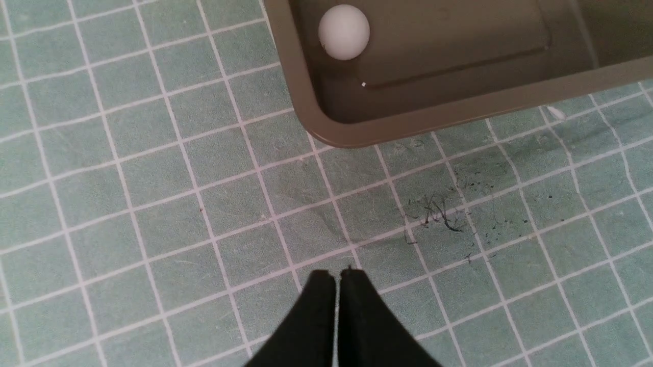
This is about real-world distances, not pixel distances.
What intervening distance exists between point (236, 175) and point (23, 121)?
16.3 cm

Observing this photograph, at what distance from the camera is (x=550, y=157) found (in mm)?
378

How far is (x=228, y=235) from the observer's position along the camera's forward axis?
0.34 meters

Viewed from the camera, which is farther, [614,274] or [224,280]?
[614,274]

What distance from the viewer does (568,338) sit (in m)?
0.35

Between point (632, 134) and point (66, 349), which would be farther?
point (632, 134)

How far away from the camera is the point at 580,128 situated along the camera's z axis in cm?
38.8

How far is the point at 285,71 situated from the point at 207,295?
0.17 meters

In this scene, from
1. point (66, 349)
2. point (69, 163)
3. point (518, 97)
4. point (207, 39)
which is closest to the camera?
point (518, 97)

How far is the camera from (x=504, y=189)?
37.0 centimetres

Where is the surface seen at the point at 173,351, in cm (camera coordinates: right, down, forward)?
(-10.8, 11.4, 32.4)

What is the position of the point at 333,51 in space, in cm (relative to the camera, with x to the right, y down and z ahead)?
(0.4, -10.2, 34.3)

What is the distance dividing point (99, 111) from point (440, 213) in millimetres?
274

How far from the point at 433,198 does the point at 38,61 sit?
32.5 cm

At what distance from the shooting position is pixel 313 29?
37.6 cm

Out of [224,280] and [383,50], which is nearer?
[224,280]

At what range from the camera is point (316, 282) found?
0.350ft

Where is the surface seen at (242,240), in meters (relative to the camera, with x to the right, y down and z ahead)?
(-0.065, 0.039, 0.345)

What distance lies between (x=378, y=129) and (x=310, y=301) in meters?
0.19

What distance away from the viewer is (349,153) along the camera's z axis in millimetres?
366

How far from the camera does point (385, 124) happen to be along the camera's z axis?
277mm

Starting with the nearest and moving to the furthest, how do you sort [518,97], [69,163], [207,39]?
[518,97], [69,163], [207,39]
